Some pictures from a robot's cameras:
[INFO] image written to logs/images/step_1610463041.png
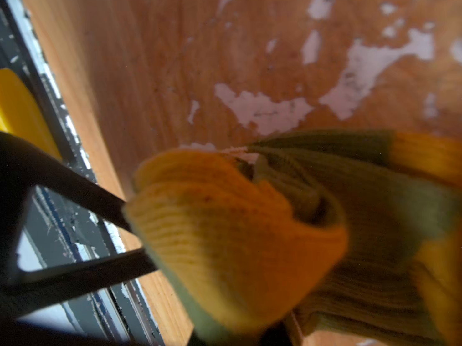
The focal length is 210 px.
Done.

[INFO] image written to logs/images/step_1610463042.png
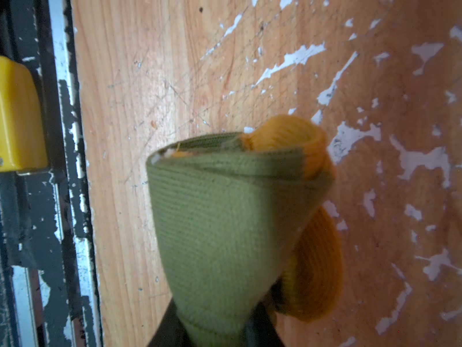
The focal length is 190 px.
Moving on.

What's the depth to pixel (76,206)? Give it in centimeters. 11.7
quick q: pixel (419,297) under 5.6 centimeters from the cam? no
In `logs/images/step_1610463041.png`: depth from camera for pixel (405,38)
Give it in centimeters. 5.9
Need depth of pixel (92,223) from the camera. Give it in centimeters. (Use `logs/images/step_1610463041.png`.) 16.0
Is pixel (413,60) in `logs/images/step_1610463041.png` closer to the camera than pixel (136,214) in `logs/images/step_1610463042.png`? yes
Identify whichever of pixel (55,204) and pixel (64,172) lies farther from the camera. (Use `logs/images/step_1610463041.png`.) pixel (55,204)
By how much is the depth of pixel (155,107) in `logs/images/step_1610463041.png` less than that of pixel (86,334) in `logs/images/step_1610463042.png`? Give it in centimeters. 2.5
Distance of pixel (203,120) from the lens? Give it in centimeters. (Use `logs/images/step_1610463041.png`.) 9.3
